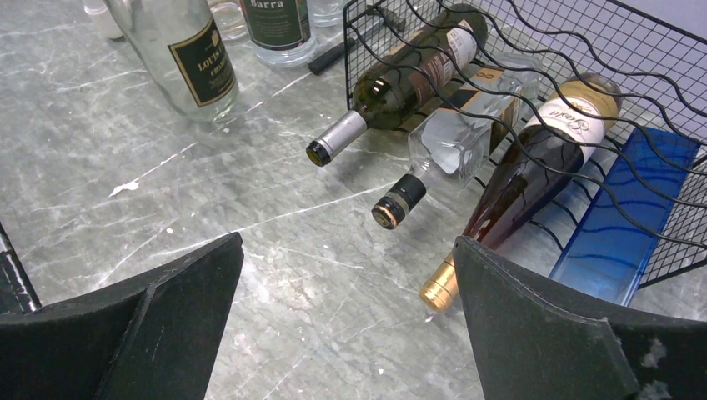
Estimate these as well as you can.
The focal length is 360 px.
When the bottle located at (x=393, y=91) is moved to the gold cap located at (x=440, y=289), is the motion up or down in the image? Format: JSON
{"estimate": "down"}
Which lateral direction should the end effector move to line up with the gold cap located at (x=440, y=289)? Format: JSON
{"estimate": "right"}
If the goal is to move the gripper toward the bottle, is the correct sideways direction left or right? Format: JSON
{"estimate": "right"}
